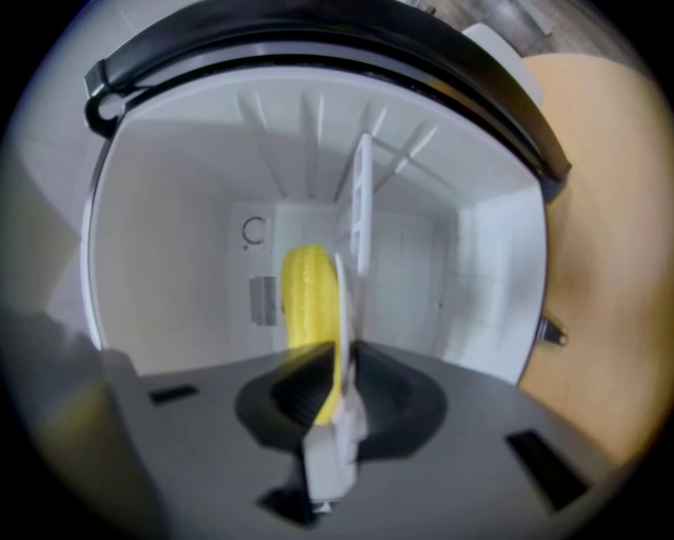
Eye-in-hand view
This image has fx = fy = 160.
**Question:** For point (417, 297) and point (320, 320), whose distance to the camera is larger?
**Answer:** point (417, 297)

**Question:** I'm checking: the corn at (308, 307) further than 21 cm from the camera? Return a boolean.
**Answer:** false

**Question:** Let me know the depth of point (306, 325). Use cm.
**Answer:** 11.4

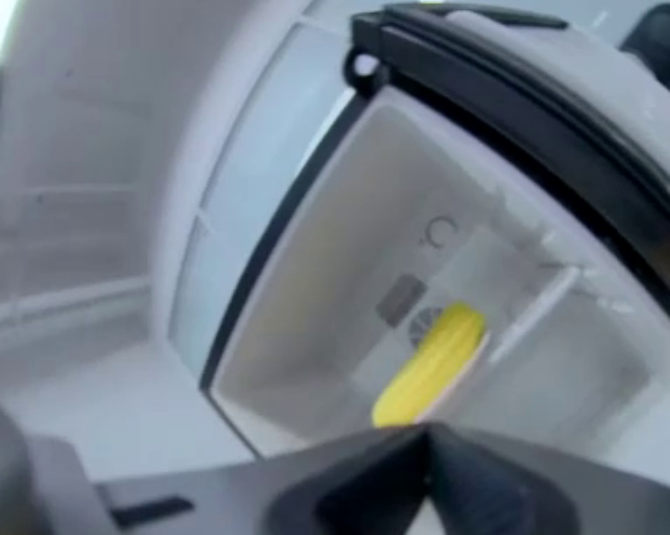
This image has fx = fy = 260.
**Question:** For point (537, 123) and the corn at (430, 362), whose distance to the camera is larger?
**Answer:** corn at (430, 362)

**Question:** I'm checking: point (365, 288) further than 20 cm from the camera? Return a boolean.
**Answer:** true

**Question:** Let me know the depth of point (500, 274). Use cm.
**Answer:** 30.2

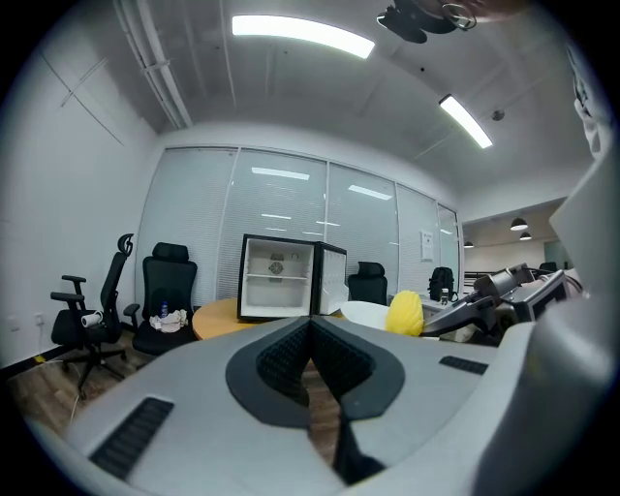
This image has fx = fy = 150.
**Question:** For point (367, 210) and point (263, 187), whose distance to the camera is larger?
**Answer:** point (367, 210)

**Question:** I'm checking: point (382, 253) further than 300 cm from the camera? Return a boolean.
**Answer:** false

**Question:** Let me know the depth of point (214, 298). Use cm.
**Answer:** 120.8

